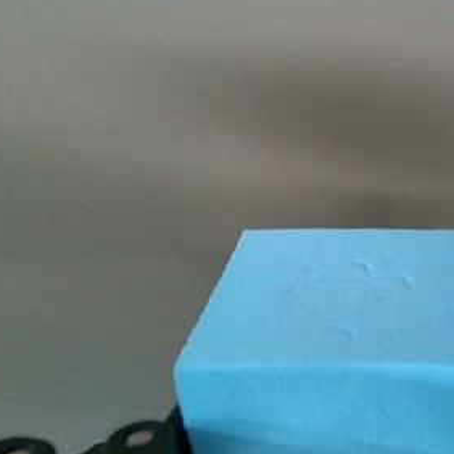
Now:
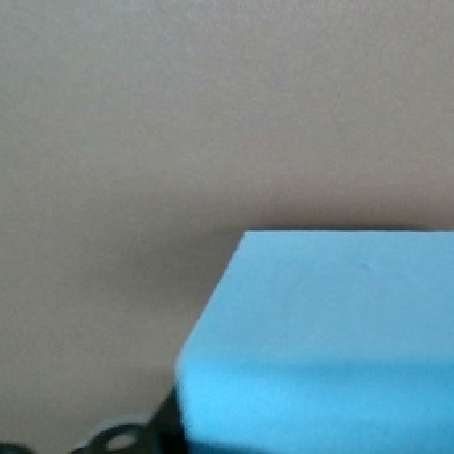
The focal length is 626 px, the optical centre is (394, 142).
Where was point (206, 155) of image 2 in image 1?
out of view
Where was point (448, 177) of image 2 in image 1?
out of view
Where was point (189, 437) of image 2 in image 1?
on the gripper
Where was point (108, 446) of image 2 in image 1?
on the gripper
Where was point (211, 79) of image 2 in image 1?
out of view
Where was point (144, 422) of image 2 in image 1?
on the gripper
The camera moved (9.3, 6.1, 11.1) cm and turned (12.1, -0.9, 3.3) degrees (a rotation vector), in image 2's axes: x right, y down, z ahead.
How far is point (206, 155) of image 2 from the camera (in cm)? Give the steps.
In image 1: out of view, so can't triangulate
Depth ≈ 16.9 cm
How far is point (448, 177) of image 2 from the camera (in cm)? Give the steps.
In image 1: out of view, so can't triangulate
Depth ≈ 17.3 cm
